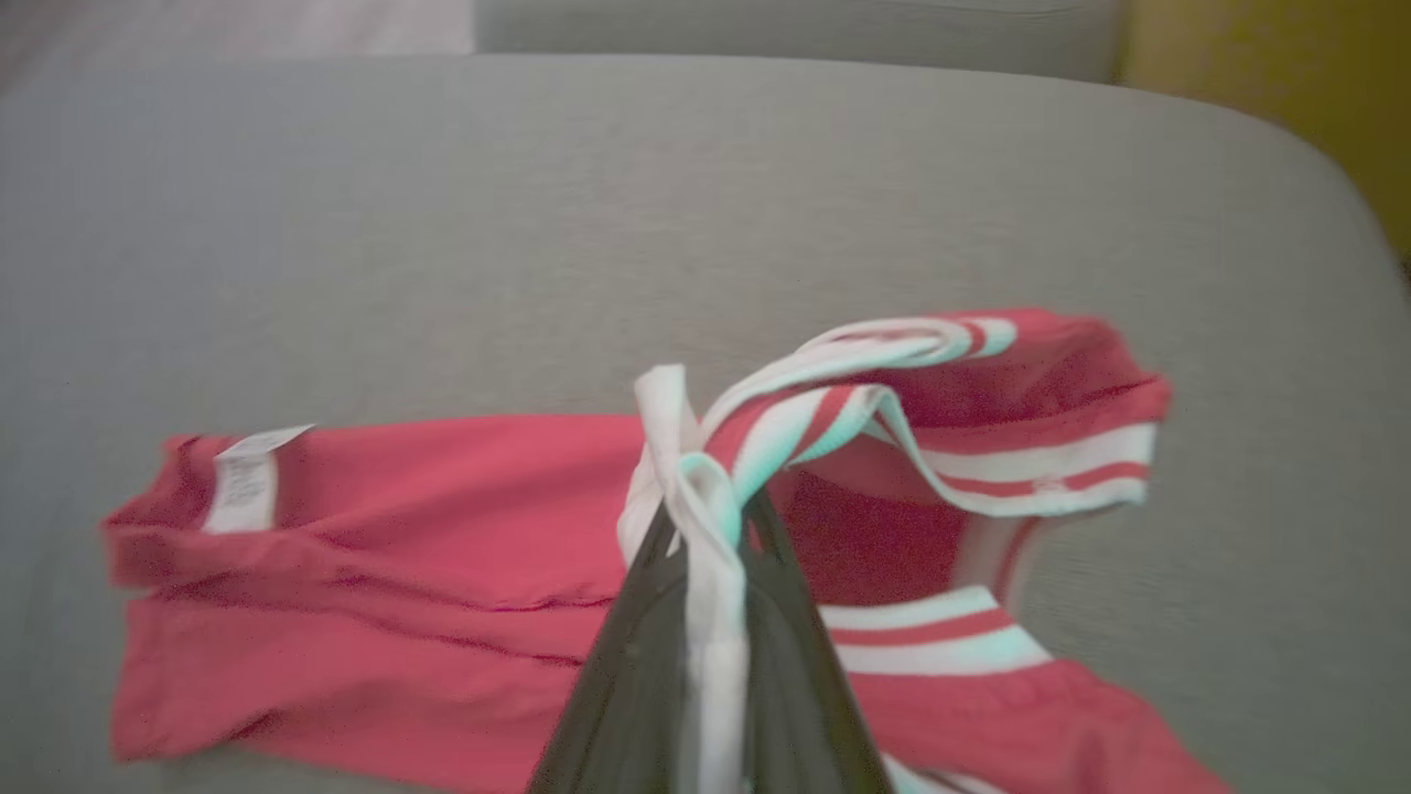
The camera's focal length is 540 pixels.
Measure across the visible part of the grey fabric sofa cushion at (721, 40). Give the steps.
Actual span ~ 55.1 cm
Endpoints: (475, 40), (1118, 40)
Span in the image = 1118 - 475 = 643 px
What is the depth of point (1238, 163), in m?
0.289
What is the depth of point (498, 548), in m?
0.224
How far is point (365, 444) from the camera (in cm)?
23.9
